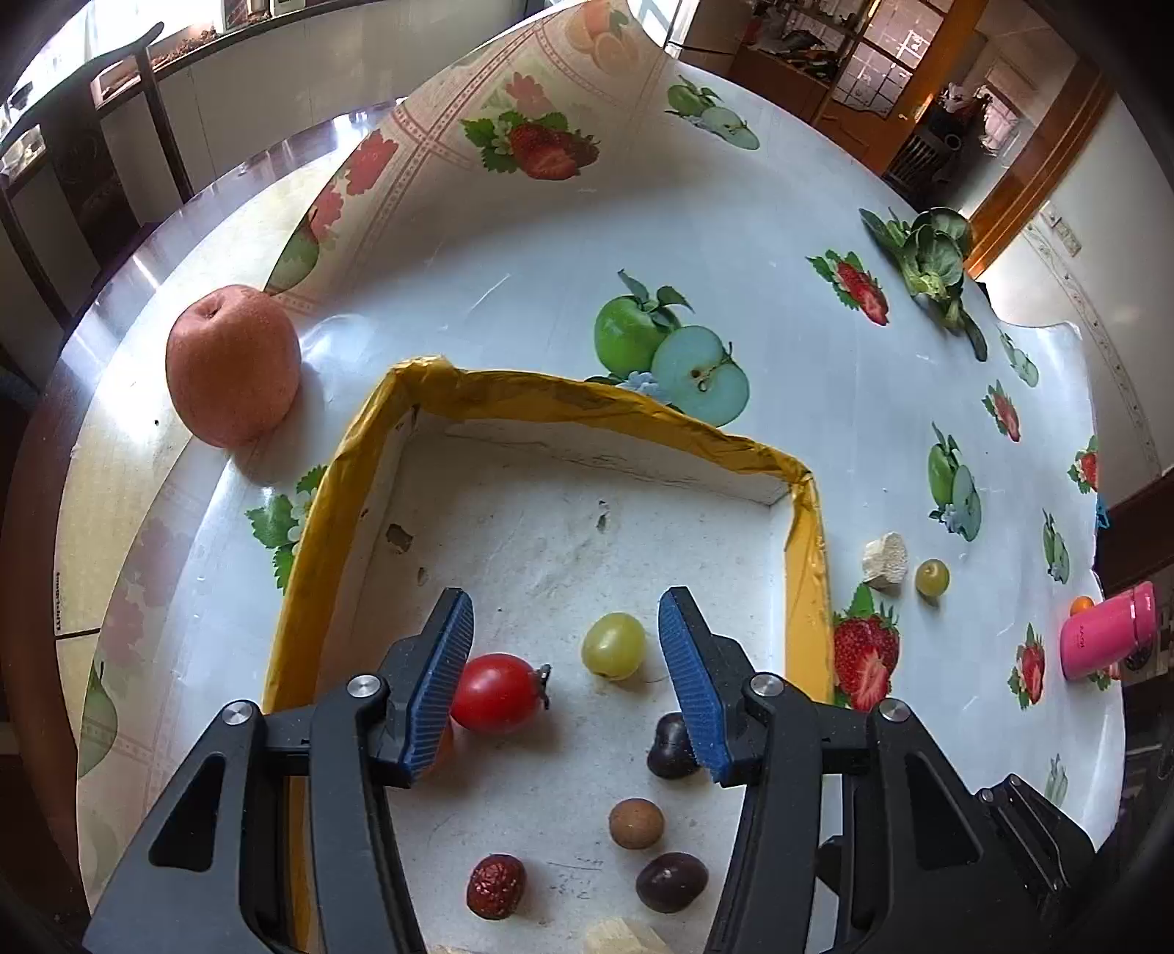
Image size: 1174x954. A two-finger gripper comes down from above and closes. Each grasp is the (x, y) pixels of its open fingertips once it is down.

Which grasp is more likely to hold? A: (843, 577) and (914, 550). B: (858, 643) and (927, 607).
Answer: A

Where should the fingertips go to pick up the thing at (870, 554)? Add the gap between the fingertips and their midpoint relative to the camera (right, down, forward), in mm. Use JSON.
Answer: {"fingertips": [[871, 521], [892, 604]], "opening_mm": 51, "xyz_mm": [184, 47, 212]}

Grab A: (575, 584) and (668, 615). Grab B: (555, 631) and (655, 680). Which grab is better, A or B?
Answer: B

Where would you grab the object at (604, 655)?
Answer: [[603, 587], [619, 707]]

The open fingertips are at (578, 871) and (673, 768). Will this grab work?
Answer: No

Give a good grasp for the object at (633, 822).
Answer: [[584, 819], [671, 813]]

